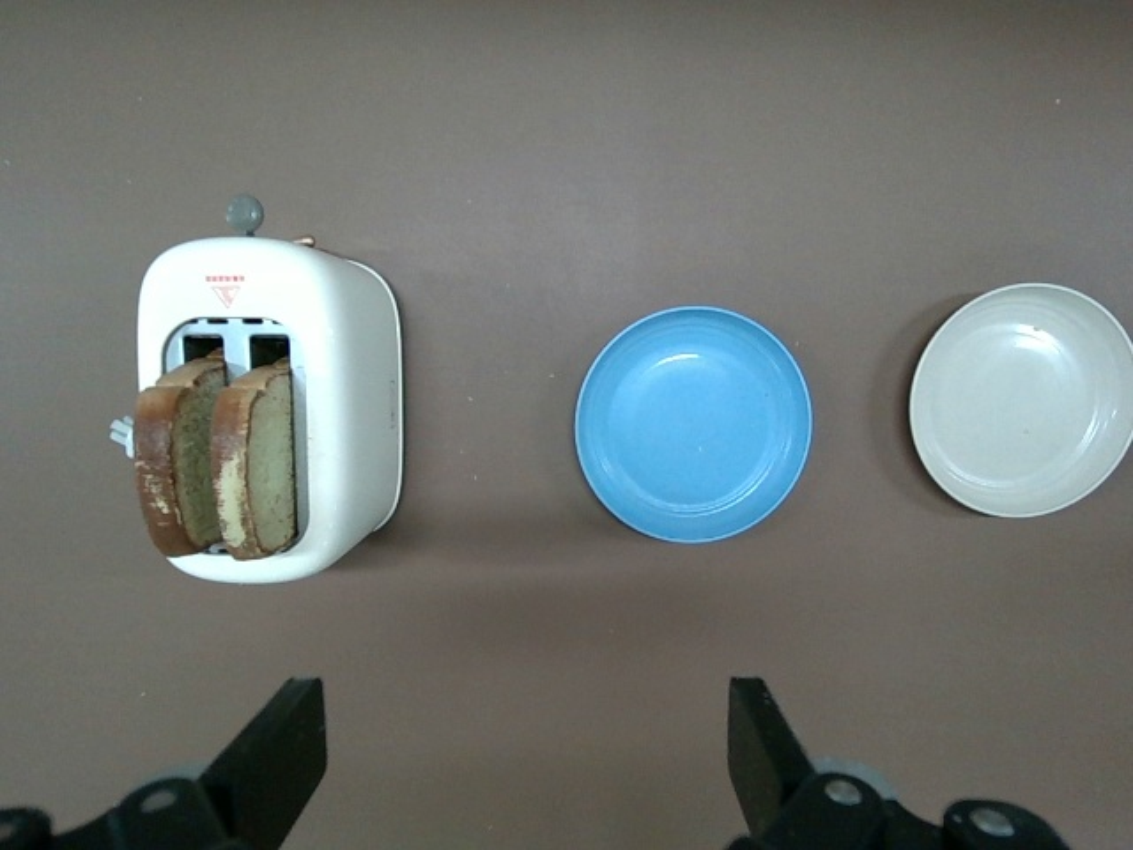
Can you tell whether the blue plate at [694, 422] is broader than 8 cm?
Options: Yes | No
Yes
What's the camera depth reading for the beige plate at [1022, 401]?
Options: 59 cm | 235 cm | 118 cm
59 cm
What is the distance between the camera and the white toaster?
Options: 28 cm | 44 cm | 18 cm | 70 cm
44 cm
